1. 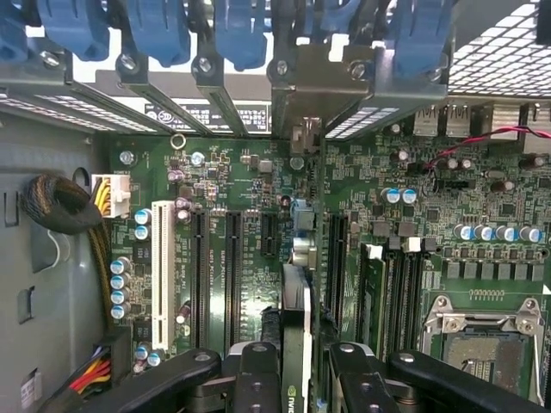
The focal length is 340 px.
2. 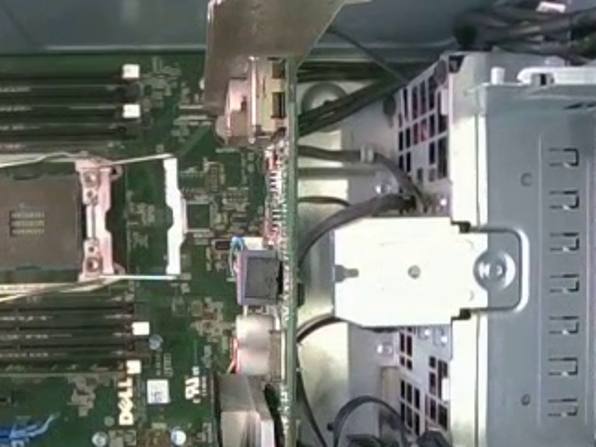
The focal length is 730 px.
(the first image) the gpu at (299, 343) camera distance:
128 mm
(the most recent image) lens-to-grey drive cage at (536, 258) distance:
339 mm
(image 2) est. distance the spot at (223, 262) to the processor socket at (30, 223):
107 mm
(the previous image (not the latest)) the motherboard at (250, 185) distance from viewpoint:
201 mm
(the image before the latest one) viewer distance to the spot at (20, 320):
142 mm
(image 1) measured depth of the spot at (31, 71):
89 mm
